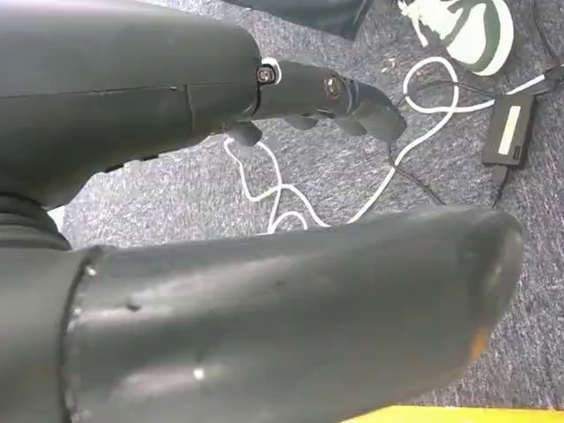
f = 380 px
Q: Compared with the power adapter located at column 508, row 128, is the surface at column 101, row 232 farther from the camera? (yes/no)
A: yes
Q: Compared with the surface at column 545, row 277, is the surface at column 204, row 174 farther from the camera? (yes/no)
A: yes
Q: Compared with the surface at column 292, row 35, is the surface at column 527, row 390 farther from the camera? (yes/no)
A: no
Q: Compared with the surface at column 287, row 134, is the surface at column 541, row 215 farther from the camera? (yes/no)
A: no
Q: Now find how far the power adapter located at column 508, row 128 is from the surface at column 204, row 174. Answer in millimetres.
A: The direct distance between the surface at column 204, row 174 and the power adapter located at column 508, row 128 works out to 698 mm.
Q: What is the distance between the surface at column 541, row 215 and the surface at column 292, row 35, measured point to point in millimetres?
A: The surface at column 292, row 35 lies at a distance from the surface at column 541, row 215 of about 658 mm.
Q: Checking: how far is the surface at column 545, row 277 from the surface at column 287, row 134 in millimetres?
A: The 3D distance between the surface at column 545, row 277 and the surface at column 287, row 134 comes to 548 mm.
